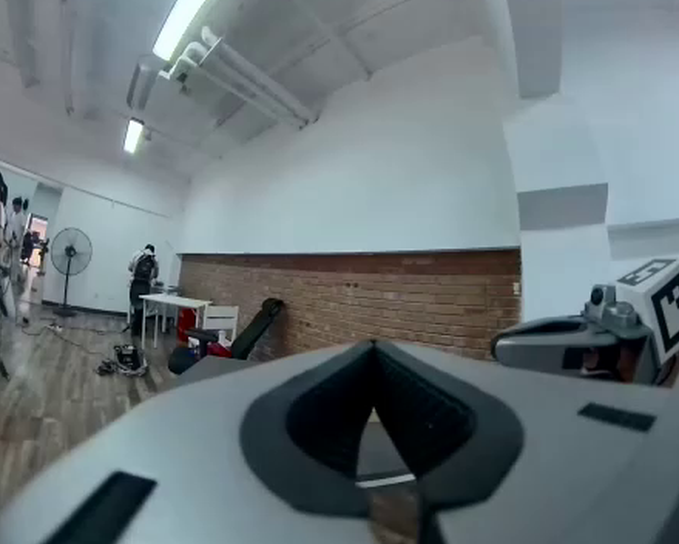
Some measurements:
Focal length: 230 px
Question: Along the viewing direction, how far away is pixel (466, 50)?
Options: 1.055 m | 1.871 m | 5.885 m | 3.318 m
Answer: 1.055 m

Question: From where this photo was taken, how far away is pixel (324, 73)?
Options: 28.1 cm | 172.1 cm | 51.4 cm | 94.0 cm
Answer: 172.1 cm

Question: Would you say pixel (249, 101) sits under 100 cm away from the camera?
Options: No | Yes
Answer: No

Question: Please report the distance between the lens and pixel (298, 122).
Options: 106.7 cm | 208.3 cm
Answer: 208.3 cm

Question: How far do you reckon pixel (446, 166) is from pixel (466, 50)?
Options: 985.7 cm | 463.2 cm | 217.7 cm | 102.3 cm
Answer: 102.3 cm

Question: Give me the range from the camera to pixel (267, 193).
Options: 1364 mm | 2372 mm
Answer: 2372 mm

